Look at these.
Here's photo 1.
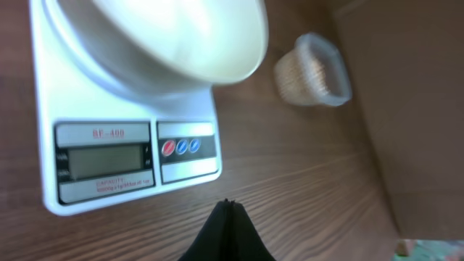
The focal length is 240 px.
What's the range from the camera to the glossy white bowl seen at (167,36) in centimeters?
21.8 cm
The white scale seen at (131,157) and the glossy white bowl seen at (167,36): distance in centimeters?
11.5 cm
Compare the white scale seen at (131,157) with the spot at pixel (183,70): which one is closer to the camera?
the spot at pixel (183,70)
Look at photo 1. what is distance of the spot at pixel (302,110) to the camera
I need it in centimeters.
46.2 cm
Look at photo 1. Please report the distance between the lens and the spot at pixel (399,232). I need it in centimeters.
72.8 cm
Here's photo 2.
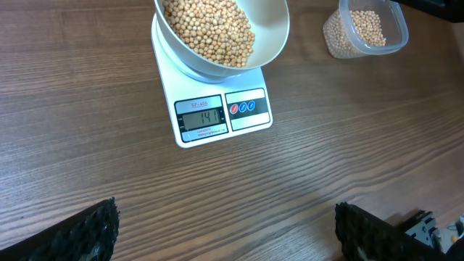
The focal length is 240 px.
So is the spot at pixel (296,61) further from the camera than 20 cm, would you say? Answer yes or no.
yes
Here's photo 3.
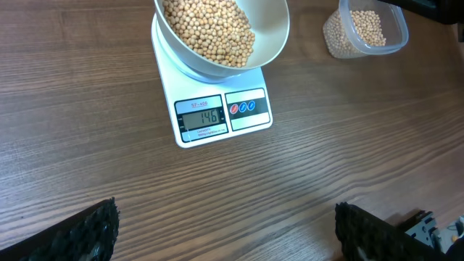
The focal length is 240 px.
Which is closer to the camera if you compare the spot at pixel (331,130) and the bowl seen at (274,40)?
the bowl seen at (274,40)
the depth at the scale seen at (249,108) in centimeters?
34.8 cm
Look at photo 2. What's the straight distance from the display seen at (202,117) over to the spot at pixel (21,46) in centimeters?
22.0 cm
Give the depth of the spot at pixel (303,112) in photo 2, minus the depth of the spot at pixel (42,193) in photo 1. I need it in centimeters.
26.5 cm
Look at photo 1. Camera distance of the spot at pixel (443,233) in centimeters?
66.0 cm
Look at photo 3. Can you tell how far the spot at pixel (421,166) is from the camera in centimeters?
51.7 cm
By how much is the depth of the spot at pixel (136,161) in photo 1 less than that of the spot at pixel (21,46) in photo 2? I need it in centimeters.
7.9 cm
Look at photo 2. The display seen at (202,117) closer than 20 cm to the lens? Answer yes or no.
no
